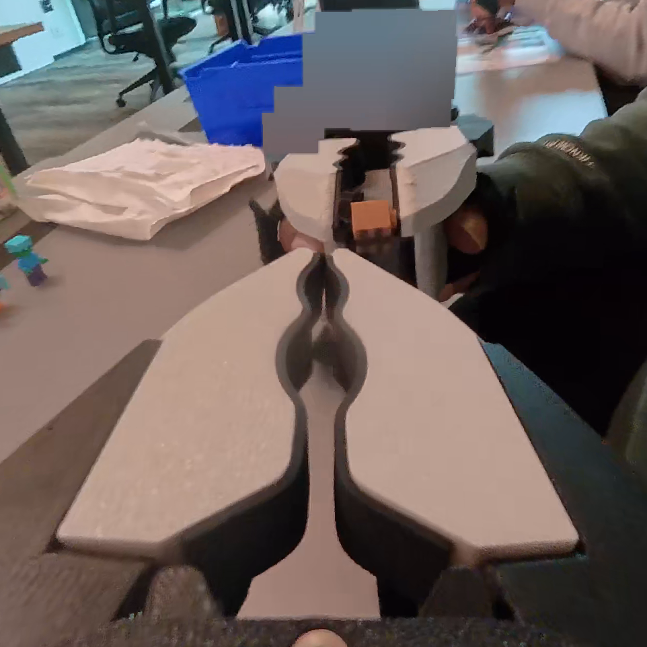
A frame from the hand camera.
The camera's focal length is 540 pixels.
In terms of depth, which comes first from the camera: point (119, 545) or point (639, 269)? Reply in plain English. Looks like point (119, 545).
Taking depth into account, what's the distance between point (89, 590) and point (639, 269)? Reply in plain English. The distance is about 36.7 centimeters.
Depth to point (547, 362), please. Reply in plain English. Around 30.6 centimeters.
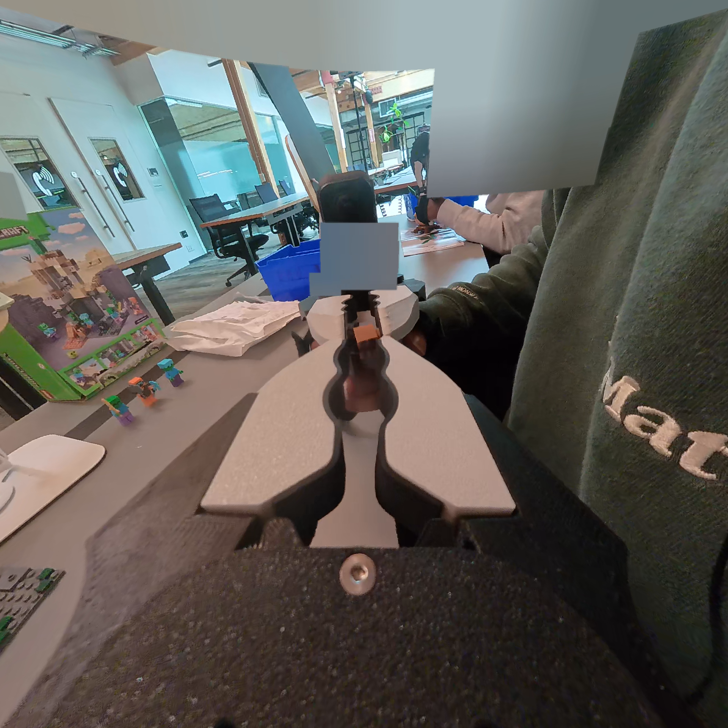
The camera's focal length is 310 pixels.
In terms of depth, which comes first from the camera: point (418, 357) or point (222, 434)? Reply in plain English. Looks like point (222, 434).
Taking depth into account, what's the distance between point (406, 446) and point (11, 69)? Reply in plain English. The distance is about 609.3 centimeters.
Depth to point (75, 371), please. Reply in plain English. Around 48.8 centimeters.
